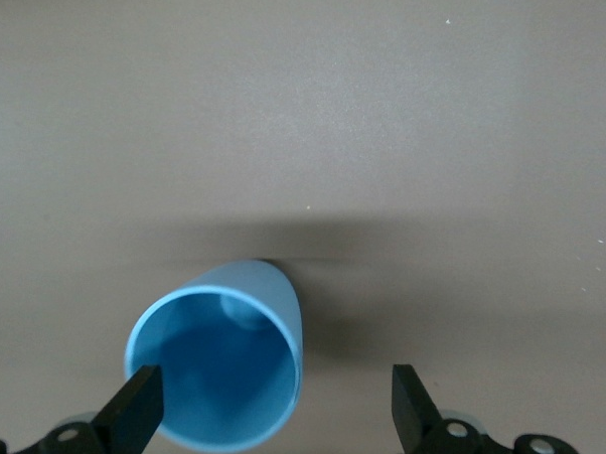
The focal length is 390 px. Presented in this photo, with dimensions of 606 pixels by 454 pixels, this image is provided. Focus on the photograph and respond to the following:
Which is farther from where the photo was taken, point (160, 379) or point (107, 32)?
point (107, 32)

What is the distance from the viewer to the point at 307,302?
0.27 meters

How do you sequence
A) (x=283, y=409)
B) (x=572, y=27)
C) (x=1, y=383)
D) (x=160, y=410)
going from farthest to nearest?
(x=1, y=383), (x=572, y=27), (x=283, y=409), (x=160, y=410)

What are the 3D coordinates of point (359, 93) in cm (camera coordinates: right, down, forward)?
(3.7, -8.7, 25.1)

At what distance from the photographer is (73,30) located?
0.26 metres

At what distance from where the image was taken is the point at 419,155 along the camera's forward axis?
0.26 metres

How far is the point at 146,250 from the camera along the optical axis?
27.4cm

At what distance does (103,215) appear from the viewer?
27.2 cm

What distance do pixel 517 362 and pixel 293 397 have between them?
0.18 meters

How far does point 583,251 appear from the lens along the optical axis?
0.26 m

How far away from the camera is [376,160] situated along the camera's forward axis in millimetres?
257

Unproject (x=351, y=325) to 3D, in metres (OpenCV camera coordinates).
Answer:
(0.034, 0.069, 0.274)

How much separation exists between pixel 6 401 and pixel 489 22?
1.425 ft

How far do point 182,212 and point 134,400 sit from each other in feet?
0.52

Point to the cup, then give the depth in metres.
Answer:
(219, 367), 0.233 metres

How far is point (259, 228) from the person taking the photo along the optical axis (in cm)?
26.7

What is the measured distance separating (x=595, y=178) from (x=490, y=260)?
84 mm

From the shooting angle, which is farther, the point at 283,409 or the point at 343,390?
the point at 343,390
